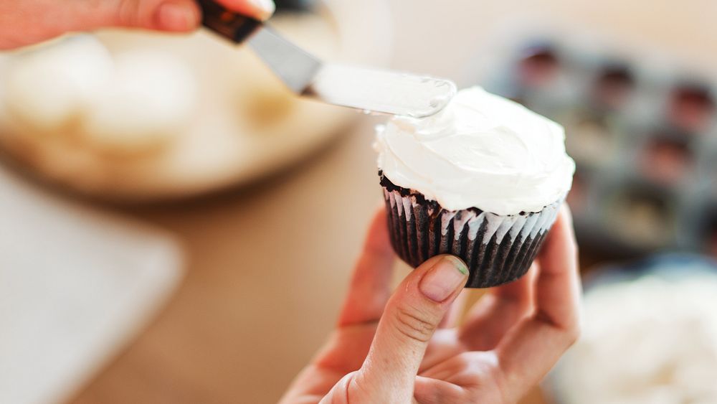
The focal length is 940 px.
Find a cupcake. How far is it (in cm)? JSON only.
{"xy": [473, 184], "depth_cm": 32.7}
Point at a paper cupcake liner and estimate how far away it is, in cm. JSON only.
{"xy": [466, 236], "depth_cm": 34.1}
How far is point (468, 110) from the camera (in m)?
0.348
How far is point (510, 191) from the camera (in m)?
0.329
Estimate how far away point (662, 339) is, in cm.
45.2
